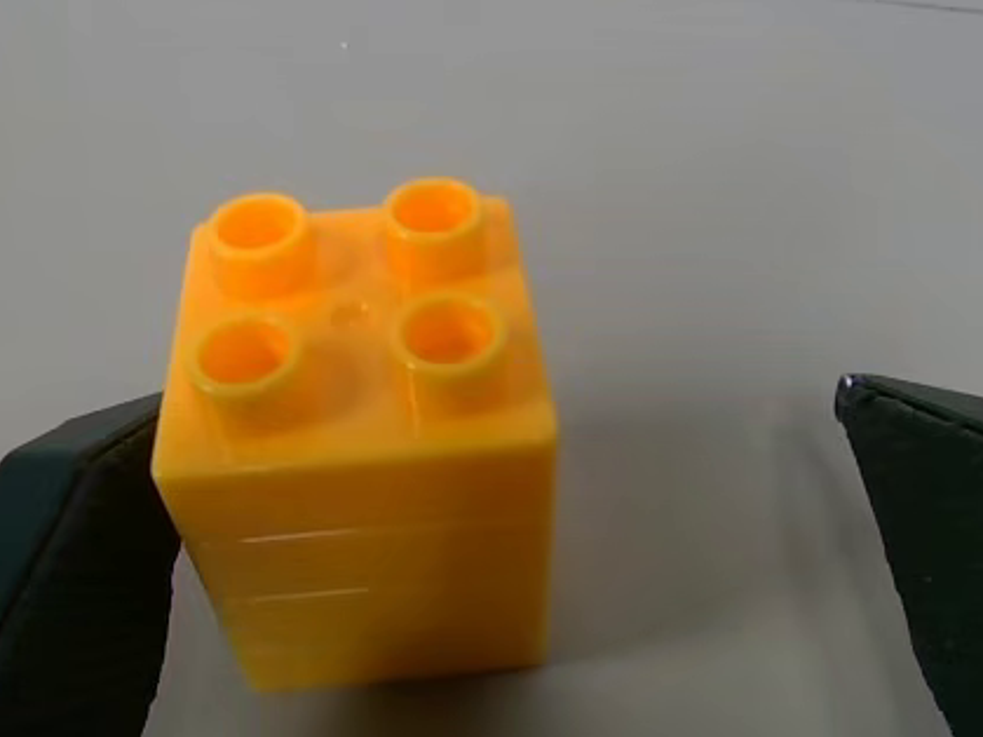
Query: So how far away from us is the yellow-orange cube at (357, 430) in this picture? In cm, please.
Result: 7.1 cm
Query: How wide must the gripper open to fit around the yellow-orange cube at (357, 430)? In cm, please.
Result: 3.0 cm
